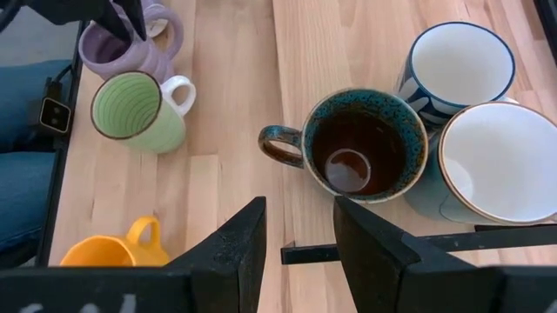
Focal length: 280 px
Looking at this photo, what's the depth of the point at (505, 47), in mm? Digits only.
243
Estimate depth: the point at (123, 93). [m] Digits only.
0.355
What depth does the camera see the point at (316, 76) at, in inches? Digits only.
14.8
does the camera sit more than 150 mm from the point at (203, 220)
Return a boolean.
true
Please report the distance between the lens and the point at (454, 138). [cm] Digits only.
22.3
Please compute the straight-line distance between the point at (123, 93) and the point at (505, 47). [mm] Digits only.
407
